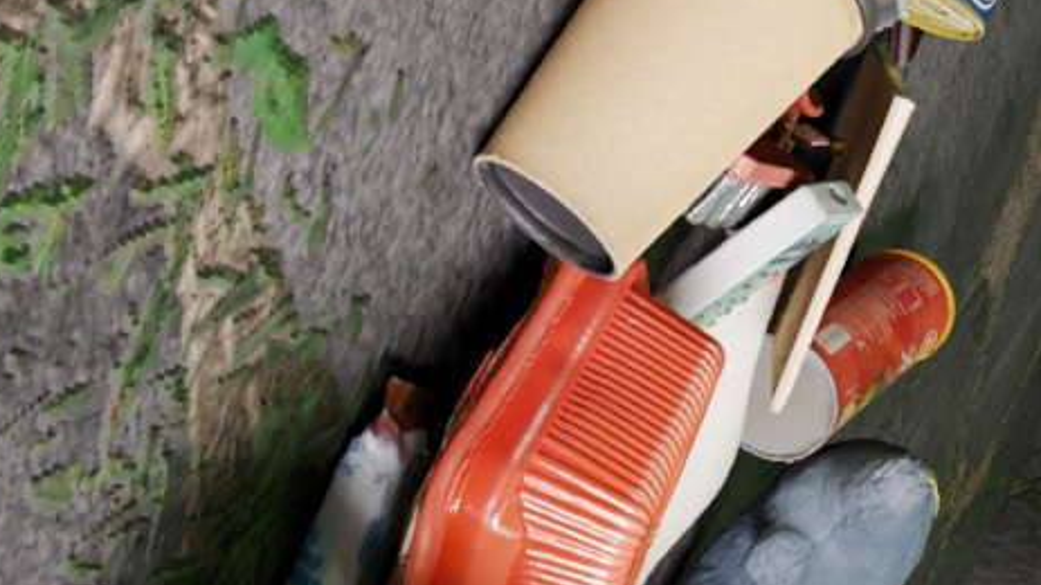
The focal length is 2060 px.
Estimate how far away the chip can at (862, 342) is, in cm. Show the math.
Edge pixels: (742, 450), (947, 279)
Real span across the line of sight ≈ 15.0 cm
Span in the image = √((947 - 742)² + (450 - 279)²) = 267 px
Distance = focal length × real span / span in the image = 2060 × 15.0 / 267 = 115.7 cm
